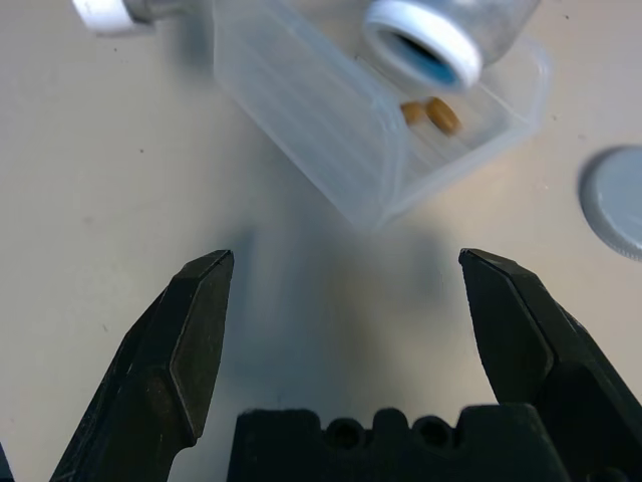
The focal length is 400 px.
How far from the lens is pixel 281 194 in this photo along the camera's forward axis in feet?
0.591

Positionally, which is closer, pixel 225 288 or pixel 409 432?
pixel 409 432

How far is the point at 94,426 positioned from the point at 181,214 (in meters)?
0.123

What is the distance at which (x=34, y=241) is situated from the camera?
182 mm

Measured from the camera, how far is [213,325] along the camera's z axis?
0.107 m

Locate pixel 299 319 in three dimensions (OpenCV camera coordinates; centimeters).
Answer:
(-0.6, 3.2, 16.0)

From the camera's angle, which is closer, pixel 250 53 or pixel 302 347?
pixel 302 347

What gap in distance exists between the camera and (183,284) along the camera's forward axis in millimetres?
99

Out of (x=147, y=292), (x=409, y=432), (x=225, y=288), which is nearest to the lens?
(x=409, y=432)

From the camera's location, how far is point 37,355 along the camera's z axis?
0.160 metres

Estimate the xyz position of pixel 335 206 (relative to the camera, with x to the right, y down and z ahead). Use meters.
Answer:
(0.009, -0.015, 0.177)

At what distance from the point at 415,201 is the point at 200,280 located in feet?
0.350

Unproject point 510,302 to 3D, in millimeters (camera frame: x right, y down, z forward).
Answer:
(47, 15, 94)

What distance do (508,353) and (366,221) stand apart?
89mm

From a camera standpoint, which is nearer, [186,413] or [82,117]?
[186,413]

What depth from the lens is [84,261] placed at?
175mm

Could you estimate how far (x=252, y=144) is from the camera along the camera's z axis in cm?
19.2

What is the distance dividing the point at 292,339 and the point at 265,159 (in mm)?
85

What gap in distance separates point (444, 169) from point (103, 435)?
161mm

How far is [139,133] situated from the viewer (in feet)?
0.657

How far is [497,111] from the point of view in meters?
0.189

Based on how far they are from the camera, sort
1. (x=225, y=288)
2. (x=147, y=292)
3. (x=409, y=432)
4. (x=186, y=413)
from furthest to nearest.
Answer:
(x=147, y=292)
(x=225, y=288)
(x=186, y=413)
(x=409, y=432)

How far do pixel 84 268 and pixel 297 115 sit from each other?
12.2 cm
